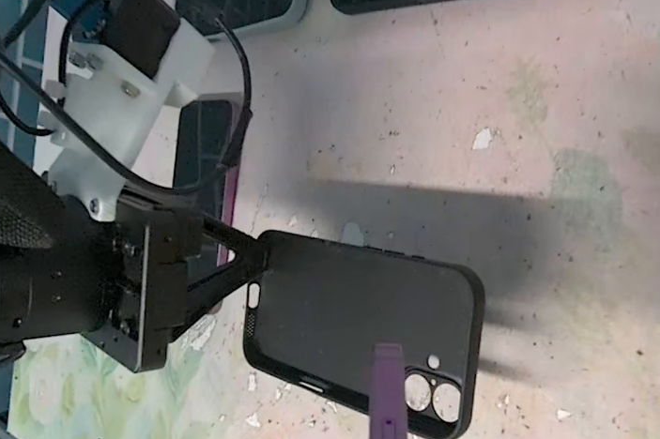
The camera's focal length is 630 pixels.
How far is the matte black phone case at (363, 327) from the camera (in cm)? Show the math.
Actual size ≈ 7.2 cm
Endpoints: (349, 407), (378, 249)
Size in pixels = √((378 − 349)² + (407 − 249)²) = 161 px
Depth = focal length × actual size ÷ size in pixels = 630 × 7.2 ÷ 161 = 28.2 cm
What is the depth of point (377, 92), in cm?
37.8
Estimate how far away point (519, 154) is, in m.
0.317
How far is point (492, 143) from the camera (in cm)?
32.7
